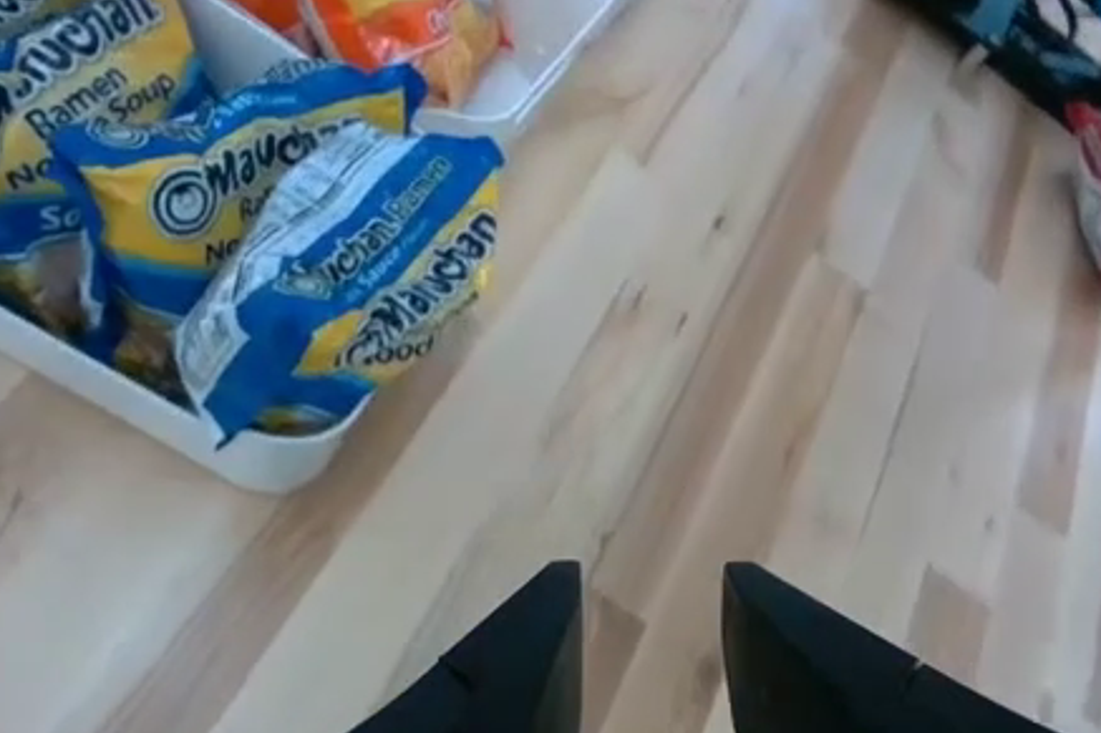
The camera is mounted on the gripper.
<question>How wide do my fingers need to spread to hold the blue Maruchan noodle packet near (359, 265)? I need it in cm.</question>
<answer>6.5 centimetres</answer>
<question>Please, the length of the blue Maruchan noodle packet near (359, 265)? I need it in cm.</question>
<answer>12.9 centimetres</answer>
